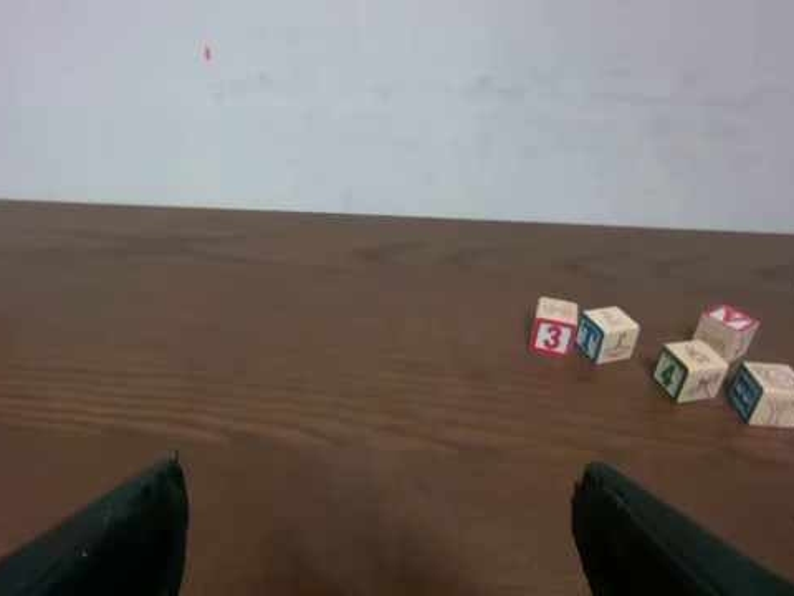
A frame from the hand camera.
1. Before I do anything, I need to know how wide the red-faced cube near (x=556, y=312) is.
0.027 m.
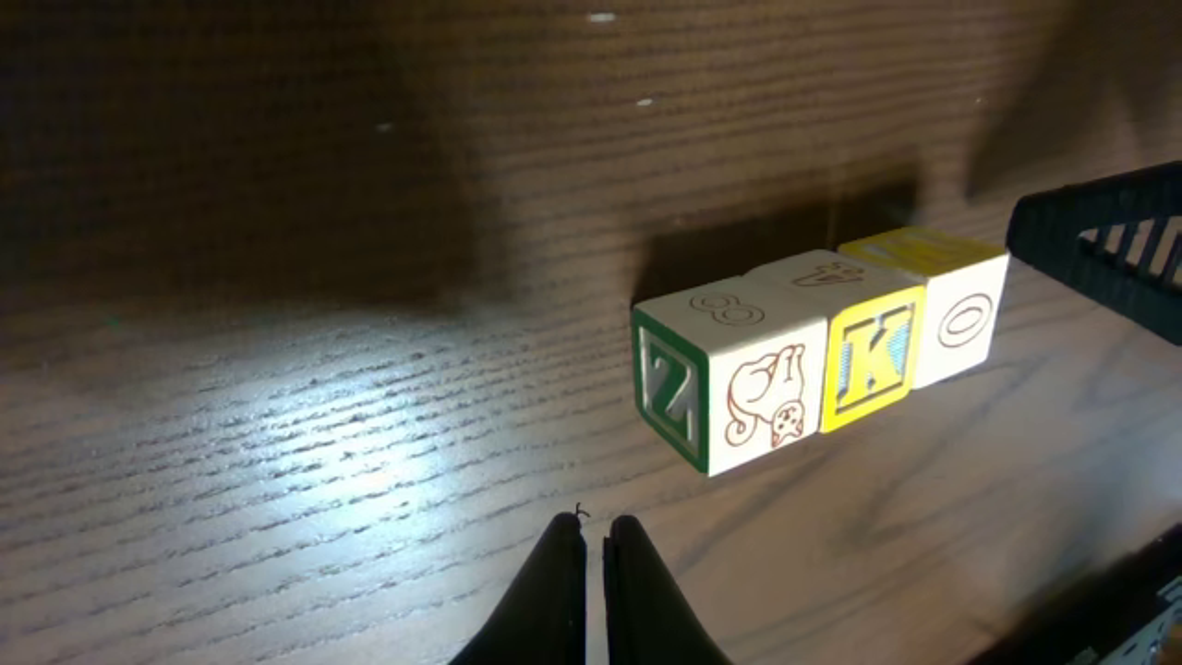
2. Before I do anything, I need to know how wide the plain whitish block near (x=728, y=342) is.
0.043 m.
